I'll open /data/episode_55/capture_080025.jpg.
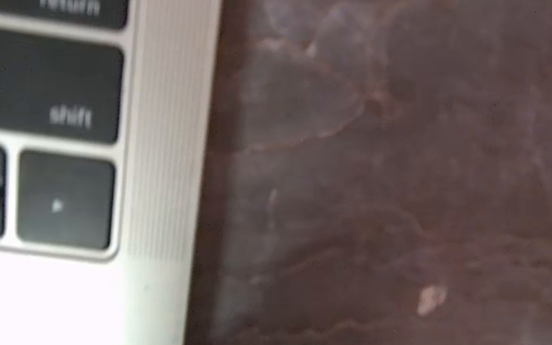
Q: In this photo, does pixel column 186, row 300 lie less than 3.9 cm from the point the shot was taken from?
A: no
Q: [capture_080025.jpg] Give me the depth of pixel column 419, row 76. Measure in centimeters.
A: 8.8
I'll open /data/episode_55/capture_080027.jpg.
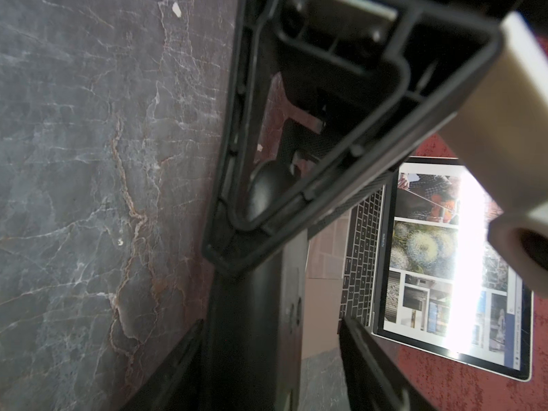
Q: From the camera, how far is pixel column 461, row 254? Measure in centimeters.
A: 37.6
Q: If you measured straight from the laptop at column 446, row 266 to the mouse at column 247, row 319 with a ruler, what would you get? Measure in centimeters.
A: 43.2
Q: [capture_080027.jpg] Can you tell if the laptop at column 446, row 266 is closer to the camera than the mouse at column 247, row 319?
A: no
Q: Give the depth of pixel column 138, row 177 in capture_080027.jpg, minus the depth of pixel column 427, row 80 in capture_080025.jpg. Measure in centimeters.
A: 6.4
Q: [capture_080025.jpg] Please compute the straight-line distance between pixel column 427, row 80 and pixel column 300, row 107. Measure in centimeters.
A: 2.6
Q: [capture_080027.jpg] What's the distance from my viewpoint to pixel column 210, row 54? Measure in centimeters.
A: 18.5
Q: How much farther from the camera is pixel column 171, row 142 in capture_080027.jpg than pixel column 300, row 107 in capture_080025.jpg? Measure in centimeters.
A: 8.0
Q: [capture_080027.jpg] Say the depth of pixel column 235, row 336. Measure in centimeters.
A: 6.8
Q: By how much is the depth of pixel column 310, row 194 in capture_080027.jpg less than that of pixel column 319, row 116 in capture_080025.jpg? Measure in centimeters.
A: 2.7
